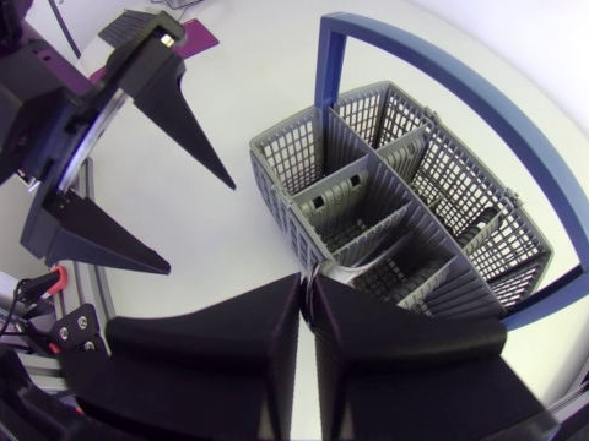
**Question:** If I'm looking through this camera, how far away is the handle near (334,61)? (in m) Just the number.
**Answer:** 0.173

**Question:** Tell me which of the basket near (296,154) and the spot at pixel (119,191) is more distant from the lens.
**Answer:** spot at pixel (119,191)

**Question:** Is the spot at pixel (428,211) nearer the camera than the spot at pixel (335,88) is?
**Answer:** yep

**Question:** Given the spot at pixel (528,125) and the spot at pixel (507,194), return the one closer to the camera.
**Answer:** spot at pixel (528,125)

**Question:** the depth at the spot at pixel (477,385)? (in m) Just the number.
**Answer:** 0.034

